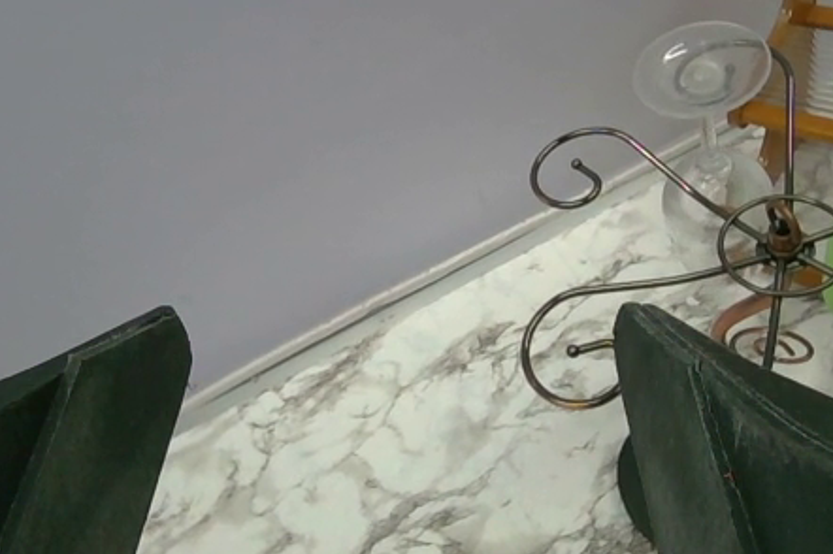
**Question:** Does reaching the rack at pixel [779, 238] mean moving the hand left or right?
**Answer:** right

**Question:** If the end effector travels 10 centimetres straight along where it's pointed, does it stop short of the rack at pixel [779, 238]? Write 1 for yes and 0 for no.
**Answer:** 1

